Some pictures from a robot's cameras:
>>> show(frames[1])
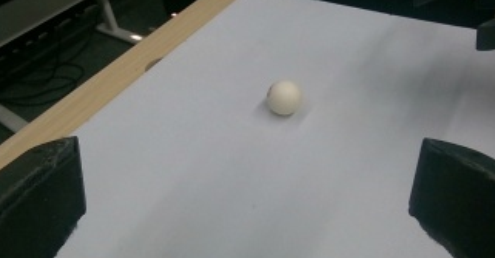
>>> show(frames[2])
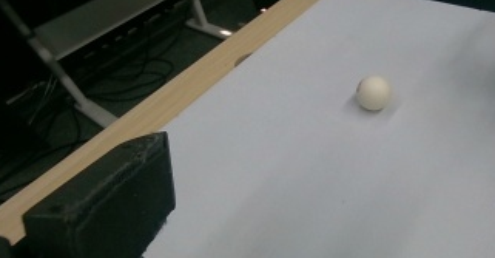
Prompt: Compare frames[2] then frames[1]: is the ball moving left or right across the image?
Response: Left.

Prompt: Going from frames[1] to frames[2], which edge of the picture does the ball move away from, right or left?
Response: Left.

